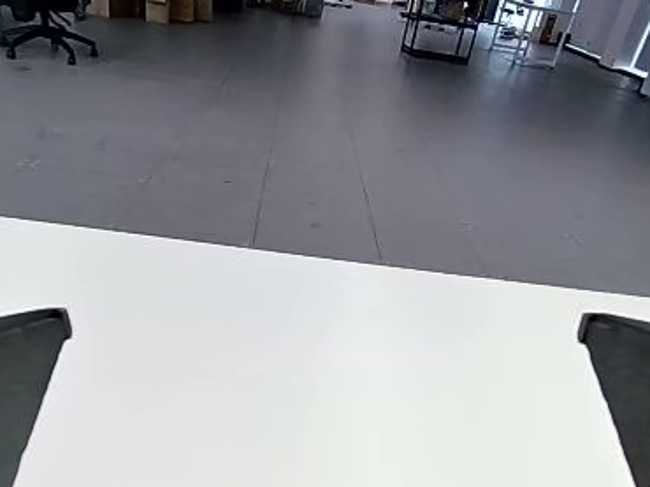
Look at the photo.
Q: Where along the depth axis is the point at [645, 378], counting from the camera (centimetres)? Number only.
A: 8.0
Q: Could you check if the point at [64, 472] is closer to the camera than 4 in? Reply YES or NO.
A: NO
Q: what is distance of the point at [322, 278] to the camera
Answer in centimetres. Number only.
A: 43.3
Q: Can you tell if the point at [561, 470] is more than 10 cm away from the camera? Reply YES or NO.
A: YES
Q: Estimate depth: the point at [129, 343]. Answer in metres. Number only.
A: 0.328
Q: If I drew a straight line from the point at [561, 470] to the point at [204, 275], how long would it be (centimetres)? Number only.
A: 27.4
